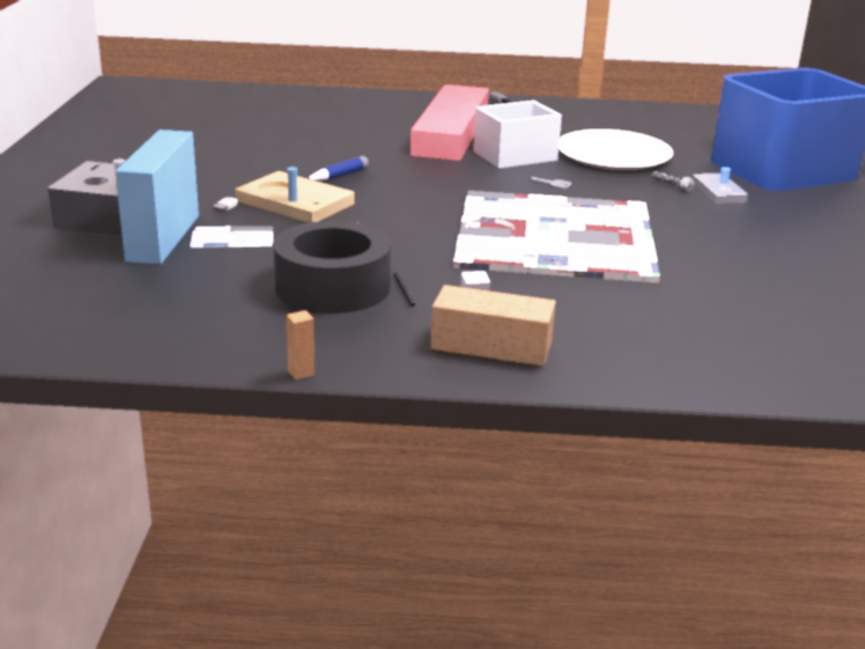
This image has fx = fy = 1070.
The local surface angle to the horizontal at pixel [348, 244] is 90°.
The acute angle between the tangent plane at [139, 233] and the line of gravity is 0°.
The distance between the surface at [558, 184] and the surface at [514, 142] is 9.5 centimeters.
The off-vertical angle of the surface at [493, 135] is 0°.
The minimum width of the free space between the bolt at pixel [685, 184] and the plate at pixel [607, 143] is 2.5 centimeters.
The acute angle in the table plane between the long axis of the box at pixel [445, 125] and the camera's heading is 11°.
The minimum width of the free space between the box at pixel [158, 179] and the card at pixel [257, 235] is 0.6 centimeters.
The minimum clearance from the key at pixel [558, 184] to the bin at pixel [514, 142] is 5.3 centimeters.
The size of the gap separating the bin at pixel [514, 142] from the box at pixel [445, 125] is 1.1 centimeters.
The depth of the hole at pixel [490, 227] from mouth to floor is 0.5 centimeters.
